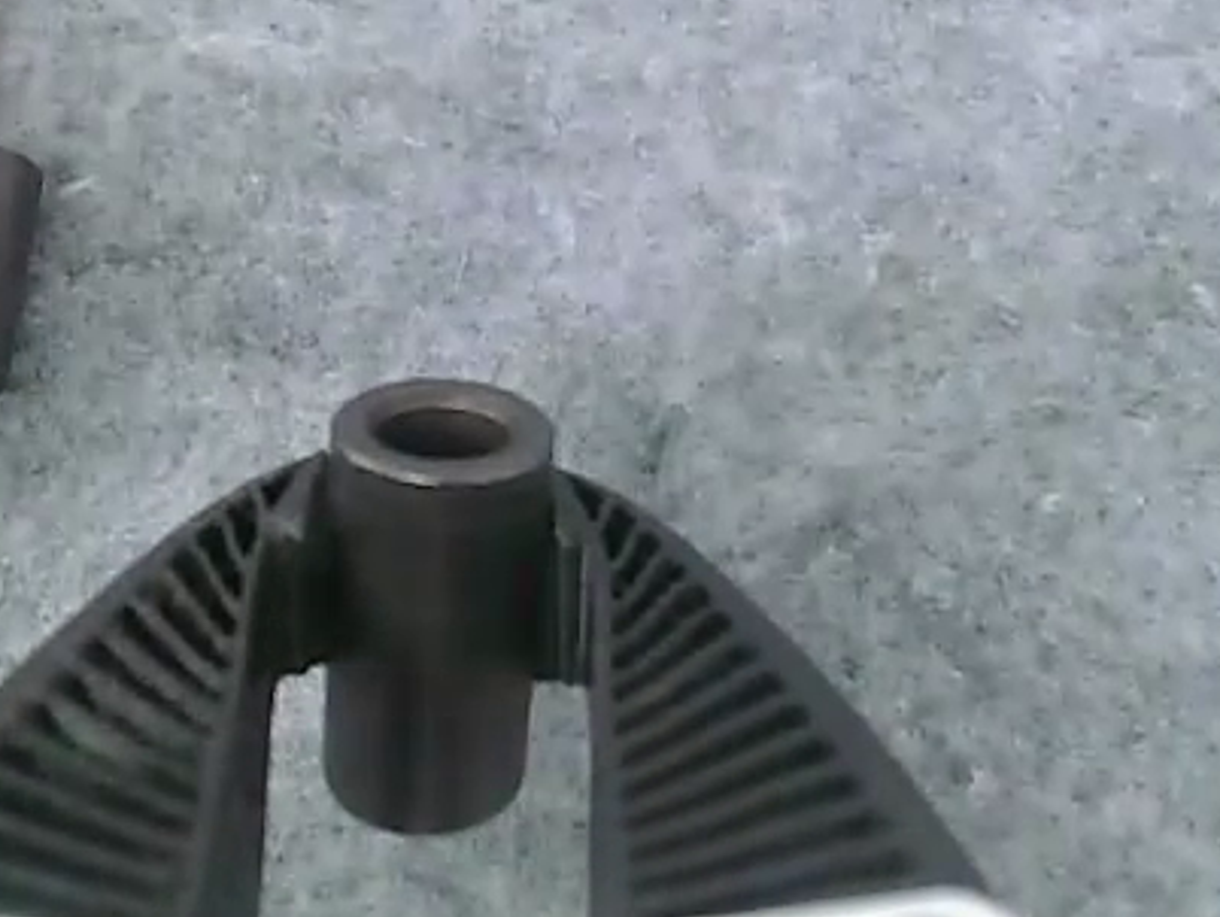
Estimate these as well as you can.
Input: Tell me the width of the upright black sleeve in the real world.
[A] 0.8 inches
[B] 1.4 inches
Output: A
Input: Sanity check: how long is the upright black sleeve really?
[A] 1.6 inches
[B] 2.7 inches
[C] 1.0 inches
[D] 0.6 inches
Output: A
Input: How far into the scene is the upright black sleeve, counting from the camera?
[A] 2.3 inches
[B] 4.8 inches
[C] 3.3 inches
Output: B
